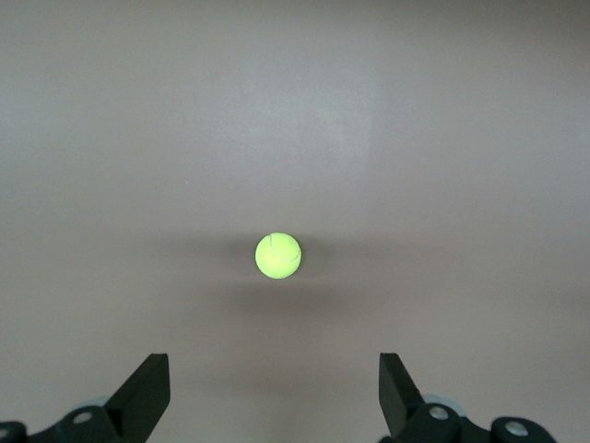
1. What's the depth of the yellow-green tennis ball in this frame (cm)?
46
2. To grasp the yellow-green tennis ball, what opening width is needed (cm)?
6
